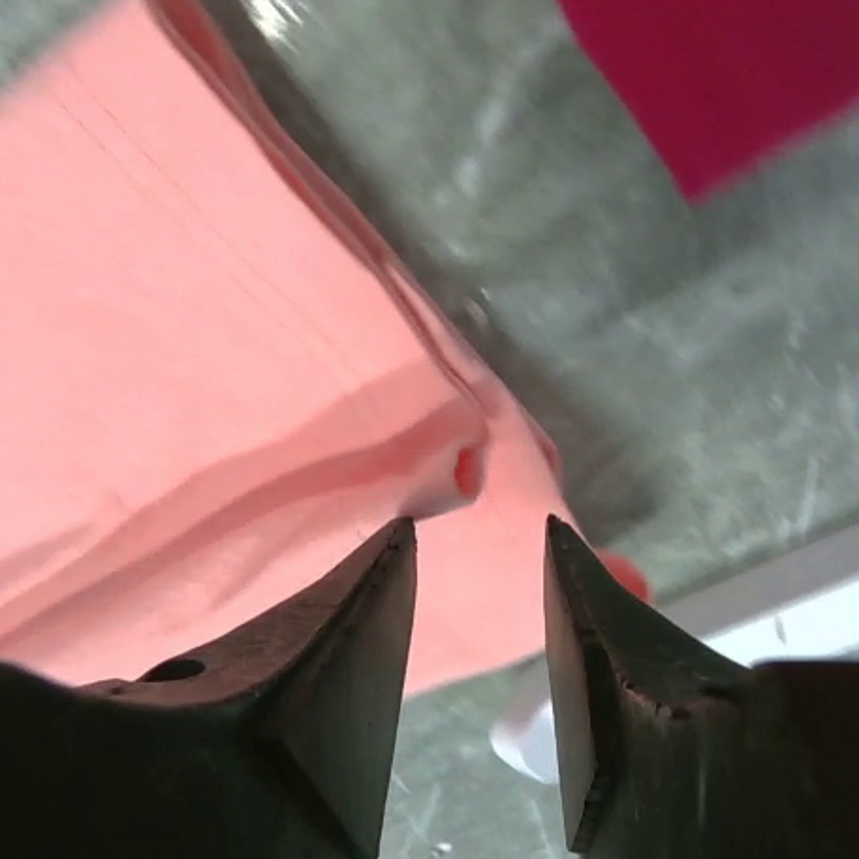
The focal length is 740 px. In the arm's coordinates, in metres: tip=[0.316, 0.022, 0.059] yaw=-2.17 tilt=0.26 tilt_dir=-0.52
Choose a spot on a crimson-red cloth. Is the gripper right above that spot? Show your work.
Crimson-red cloth: at (724, 79)
Spot straight below the gripper: (486, 431)
Error right in the picture: about 0.035 m
Error up in the picture: about 0.085 m
Picture right, in the arm's axes = (cos(yaw), sin(yaw)) = (cos(-2.17), sin(-2.17)) = (-0.564, -0.826)
Picture up, in the arm's axes = (-sin(yaw), cos(yaw)) = (0.826, -0.564)
Move = error right * picture right + error up * picture up = 0.035 * (-0.564, -0.826) + 0.085 * (0.826, -0.564) = (0.050, -0.077) m
New position = tip + move = (0.316, 0.022) + (0.050, -0.077) = (0.366, -0.055) m
Distance to move = sqrt(0.050^2 + (-0.077)^2) = 0.092 m
Lined up (within 0.02 m)? 0.092 >= 0.02, so no
